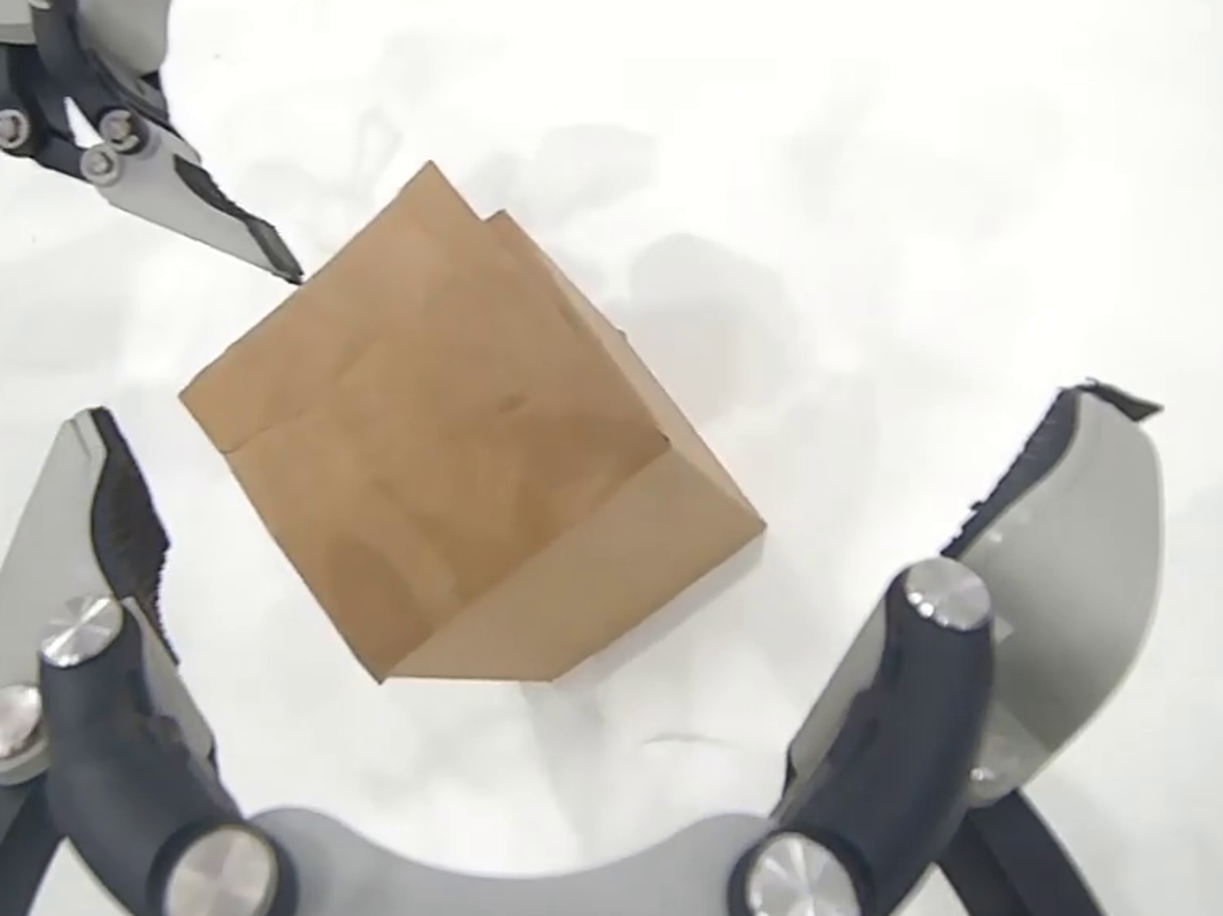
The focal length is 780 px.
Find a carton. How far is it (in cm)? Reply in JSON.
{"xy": [455, 457], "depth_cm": 17.9}
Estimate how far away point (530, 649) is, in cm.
20.4
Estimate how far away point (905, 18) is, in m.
0.253
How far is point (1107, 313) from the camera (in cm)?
19.4
